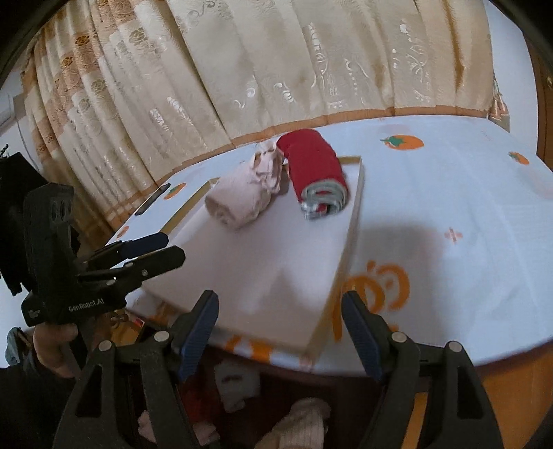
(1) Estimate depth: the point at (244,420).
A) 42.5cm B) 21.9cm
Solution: B) 21.9cm
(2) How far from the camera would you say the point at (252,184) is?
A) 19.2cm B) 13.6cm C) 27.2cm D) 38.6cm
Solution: C) 27.2cm
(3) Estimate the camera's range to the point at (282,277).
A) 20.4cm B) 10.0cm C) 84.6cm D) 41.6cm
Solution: A) 20.4cm
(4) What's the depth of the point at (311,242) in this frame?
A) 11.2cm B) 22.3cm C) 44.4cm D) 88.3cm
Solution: B) 22.3cm
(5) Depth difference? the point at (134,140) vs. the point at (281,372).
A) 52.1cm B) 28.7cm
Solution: A) 52.1cm
